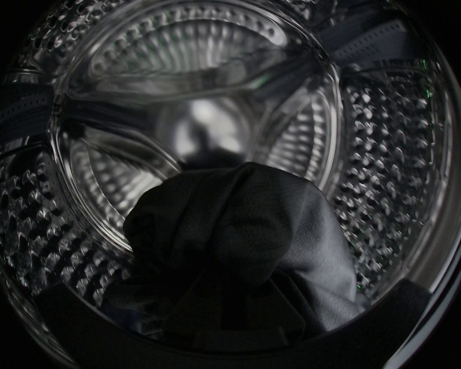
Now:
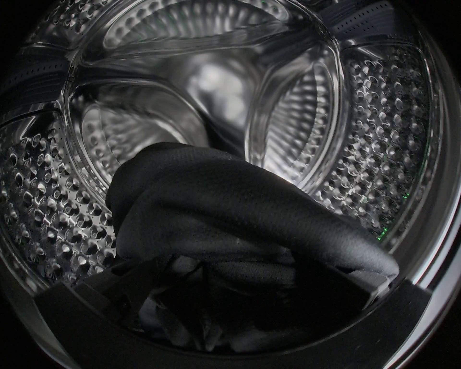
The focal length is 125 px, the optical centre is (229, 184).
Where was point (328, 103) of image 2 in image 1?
[327, 136]
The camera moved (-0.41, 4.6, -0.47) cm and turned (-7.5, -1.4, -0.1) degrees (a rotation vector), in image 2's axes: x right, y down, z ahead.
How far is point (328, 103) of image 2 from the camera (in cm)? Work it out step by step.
Same point in image 1: (327, 136)
Lens distortion: too large to triangulate
Estimated depth: about 18.8 cm
